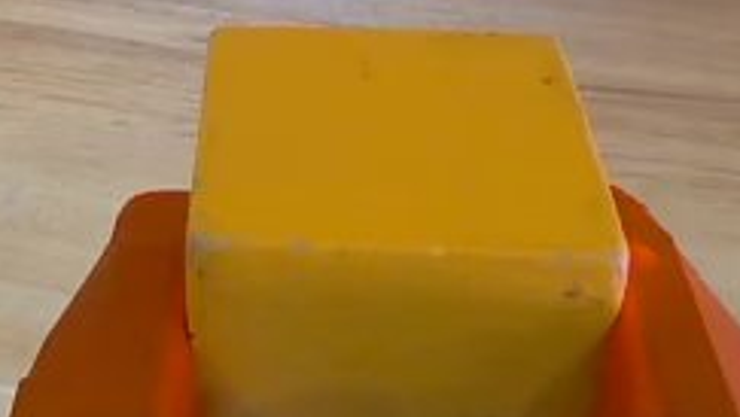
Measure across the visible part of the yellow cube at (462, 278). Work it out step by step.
Real size ≈ 4.4 cm
Edge pixels: (185, 270), (627, 283)
Size in pixels = √((627 − 185)² + (283 − 270)²) = 442 px
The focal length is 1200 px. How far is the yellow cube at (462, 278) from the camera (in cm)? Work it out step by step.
Depth = focal length × real size ÷ size in pixels = 1200 × 4.4 ÷ 442 = 11.9 cm
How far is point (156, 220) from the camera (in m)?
0.141
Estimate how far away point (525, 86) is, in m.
0.141
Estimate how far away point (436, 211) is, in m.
0.123
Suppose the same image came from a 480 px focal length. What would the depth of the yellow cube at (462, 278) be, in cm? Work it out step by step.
Depth = focal length × real size ÷ size in pixels = 480 × 4.4 ÷ 442 = 4.8 cm
